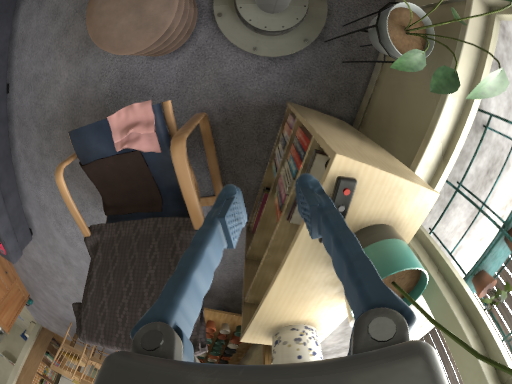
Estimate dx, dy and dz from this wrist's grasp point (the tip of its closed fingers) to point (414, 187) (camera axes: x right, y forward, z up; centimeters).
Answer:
(36.6, 30.6, 1.6)

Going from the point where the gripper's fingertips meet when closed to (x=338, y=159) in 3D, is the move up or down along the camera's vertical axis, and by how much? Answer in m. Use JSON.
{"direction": "up", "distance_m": 0.070}

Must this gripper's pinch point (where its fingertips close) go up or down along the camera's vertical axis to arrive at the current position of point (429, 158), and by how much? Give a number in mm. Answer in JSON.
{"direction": "up", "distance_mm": 112}

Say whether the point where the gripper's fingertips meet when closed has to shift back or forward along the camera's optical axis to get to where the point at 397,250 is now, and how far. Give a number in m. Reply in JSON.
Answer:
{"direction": "forward", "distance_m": 0.261}

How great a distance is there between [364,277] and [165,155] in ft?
3.061

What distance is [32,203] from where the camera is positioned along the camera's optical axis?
145.5 cm

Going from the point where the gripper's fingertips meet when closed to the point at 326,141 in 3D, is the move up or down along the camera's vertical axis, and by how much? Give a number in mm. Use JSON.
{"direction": "up", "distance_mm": 122}

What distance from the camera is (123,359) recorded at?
0.167 ft

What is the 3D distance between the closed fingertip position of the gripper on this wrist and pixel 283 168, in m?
0.783

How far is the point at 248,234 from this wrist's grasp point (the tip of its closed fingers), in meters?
1.247

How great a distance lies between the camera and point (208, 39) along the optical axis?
3.243 ft

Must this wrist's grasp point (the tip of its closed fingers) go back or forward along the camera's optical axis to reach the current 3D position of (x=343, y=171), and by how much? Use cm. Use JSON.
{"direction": "forward", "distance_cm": 28.8}

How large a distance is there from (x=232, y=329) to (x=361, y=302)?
1.929 m

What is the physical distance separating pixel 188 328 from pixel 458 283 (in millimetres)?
702

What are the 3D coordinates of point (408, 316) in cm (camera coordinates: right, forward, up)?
(5.0, 6.0, -4.1)

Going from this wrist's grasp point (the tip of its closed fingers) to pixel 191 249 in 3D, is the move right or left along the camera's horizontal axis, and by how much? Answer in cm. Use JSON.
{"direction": "left", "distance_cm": 4.4}

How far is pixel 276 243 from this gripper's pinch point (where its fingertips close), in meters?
0.652

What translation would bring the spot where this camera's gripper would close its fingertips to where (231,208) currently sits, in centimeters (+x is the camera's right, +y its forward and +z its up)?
(-2.6, -2.3, -0.5)

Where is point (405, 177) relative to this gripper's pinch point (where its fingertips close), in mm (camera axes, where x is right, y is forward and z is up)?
(349, 321, 41)

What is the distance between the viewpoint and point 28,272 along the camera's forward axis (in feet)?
6.498
